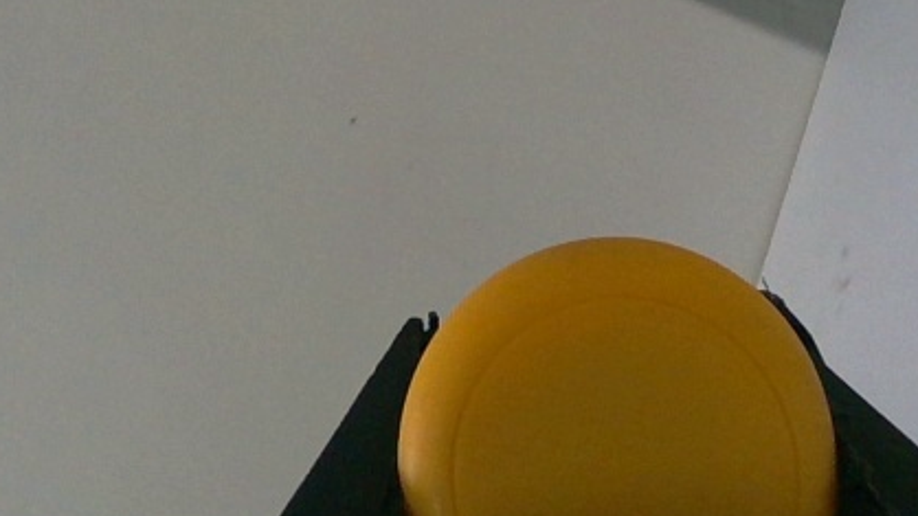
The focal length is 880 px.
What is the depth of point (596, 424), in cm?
7.1
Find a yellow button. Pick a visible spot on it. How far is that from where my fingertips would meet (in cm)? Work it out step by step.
Where the fingertips would meet: pixel (550, 330), depth: about 10.0 cm
Yellow button: pixel (616, 442), depth: about 7.0 cm
Ahead = object depth - fingertip depth = 7.0 - 10.0 = -3.0 cm
Right of the fingertips: about 0.3 cm
Down from the fingertips: about 0.2 cm
Total distance = sqrt(ahead^2 + right^2 + down^2) = sqrt((-3.0)^2 + 0.3^2 + 0.2^2) = 3.0 cm
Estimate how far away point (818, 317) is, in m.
0.724
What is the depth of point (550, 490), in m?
0.069
